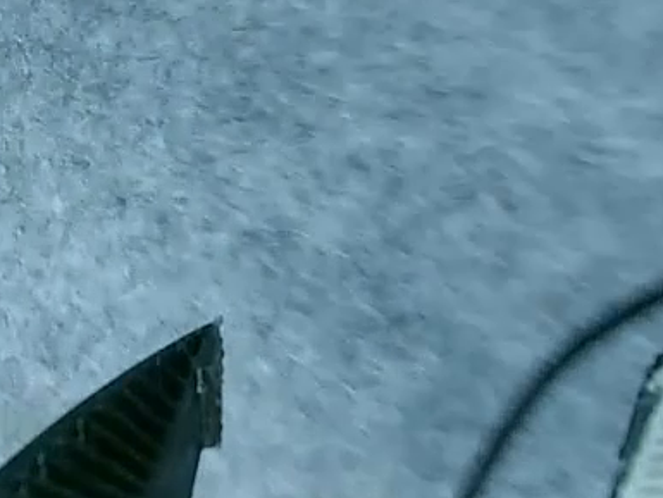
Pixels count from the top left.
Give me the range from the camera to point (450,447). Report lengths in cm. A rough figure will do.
16
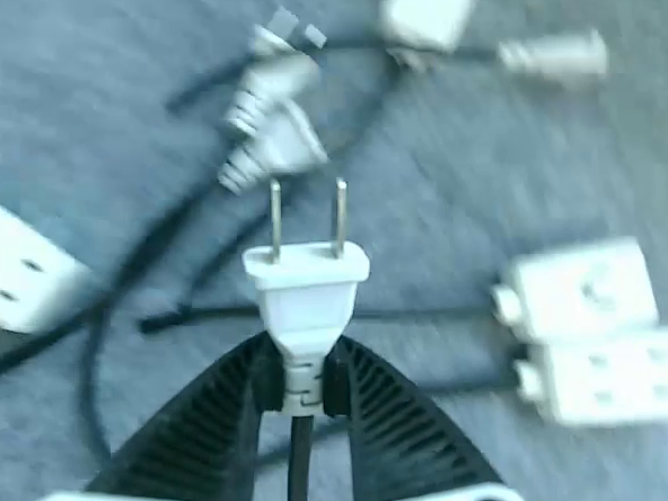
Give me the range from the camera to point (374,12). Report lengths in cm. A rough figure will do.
21
